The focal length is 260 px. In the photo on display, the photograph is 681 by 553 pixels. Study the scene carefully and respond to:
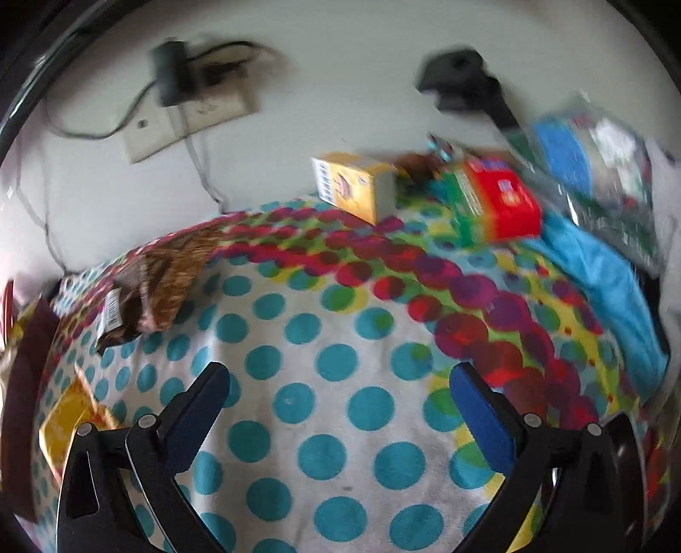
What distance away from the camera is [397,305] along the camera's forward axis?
0.168 metres

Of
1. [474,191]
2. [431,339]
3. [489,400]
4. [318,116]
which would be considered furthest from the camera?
[318,116]

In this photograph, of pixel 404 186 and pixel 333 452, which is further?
pixel 404 186

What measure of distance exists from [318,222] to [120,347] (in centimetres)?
23.2

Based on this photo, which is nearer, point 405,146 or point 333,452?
point 333,452

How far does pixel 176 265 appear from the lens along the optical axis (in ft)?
0.539

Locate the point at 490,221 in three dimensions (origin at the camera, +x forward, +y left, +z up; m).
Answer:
(0.168, -0.112, 0.050)

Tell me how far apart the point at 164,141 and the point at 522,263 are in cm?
38.4

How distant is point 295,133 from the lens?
25.3 centimetres

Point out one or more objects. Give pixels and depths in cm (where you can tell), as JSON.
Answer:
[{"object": "red-green carton", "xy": [493, 199], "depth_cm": 17.5}, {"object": "plastic-wrapped pack", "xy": [596, 169]}, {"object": "blue cloth", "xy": [604, 277]}, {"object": "yellow carton", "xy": [355, 187], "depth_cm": 22.2}]

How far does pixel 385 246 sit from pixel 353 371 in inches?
4.37

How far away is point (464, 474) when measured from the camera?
9.0cm

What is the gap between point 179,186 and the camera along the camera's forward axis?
0.888 ft

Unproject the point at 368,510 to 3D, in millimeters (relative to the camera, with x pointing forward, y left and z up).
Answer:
(88, -13, -101)

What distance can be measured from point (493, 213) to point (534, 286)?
0.204 ft

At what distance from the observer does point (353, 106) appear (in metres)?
0.237

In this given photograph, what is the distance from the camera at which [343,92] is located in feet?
0.737

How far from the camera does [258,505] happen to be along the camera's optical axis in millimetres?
93
